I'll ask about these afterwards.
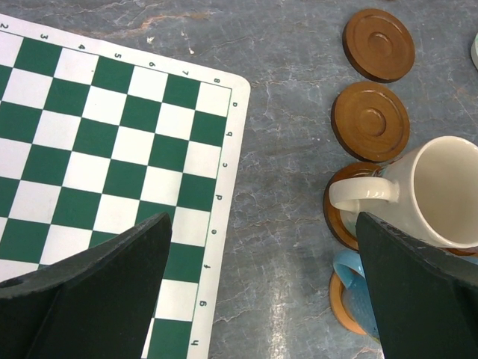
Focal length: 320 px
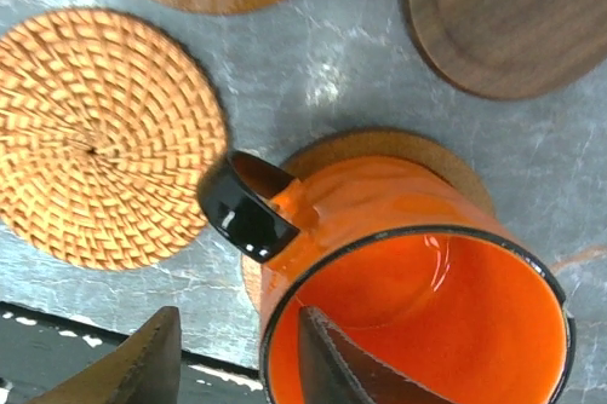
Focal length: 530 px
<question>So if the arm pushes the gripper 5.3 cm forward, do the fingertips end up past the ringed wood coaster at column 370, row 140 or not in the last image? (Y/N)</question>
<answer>N</answer>
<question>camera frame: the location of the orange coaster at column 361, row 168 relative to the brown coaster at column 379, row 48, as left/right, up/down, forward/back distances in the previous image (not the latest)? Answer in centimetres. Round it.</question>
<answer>Left: 4 cm, down: 17 cm, back: 5 cm</answer>
